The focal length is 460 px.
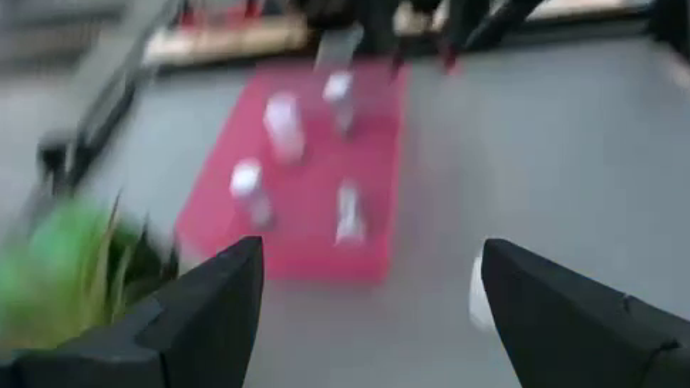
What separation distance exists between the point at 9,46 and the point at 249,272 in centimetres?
366.3

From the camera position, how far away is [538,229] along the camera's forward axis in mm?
405

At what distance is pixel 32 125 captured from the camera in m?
2.210

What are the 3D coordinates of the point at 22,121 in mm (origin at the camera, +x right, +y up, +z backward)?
(-1629, 365, -2254)

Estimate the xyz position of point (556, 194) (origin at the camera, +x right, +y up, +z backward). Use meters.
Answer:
(0.195, 0.000, -0.428)

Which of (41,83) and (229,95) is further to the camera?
(41,83)

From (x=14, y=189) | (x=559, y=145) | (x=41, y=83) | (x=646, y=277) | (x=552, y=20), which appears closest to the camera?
(x=646, y=277)

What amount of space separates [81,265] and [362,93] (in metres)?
0.366

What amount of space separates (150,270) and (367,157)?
0.285 metres

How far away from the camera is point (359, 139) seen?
0.517 meters

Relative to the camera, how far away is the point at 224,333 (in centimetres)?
8.0

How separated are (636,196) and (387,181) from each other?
224 mm

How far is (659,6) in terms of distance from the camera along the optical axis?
1.775ft

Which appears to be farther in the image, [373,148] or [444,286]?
[373,148]

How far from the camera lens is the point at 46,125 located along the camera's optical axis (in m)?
2.191

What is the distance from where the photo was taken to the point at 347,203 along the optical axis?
0.430 m

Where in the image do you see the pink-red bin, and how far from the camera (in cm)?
(300, 201), 46.8 cm

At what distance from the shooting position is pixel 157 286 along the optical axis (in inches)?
10.38
